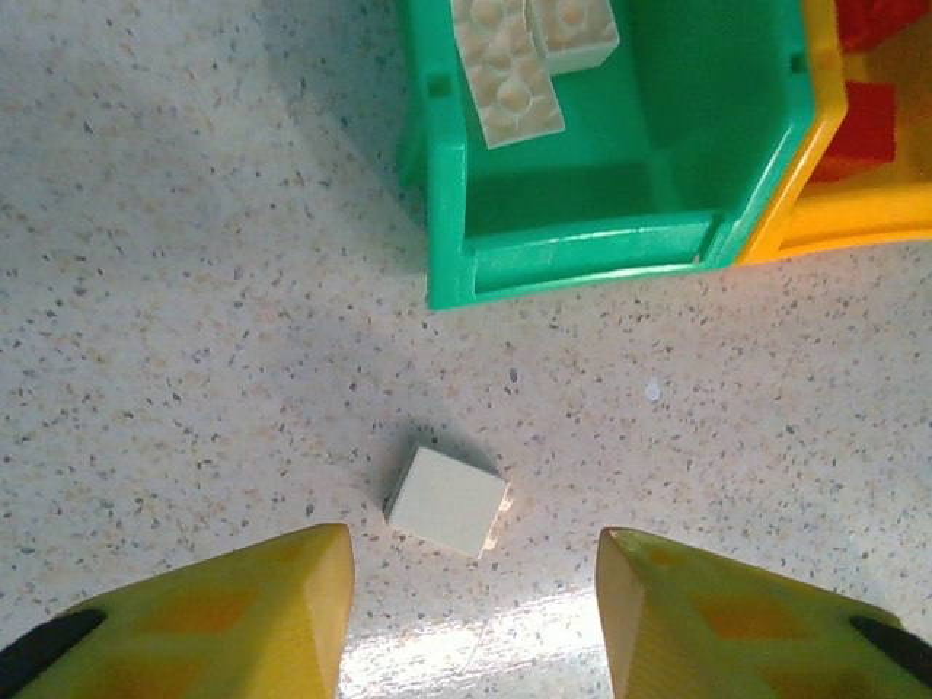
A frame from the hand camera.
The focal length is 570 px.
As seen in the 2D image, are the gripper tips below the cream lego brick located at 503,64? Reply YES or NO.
YES
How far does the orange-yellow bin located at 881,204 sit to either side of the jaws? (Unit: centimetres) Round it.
right: 16
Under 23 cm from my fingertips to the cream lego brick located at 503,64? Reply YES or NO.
YES
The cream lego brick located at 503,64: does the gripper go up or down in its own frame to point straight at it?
up
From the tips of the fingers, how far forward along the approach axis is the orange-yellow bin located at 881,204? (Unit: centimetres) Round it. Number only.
15
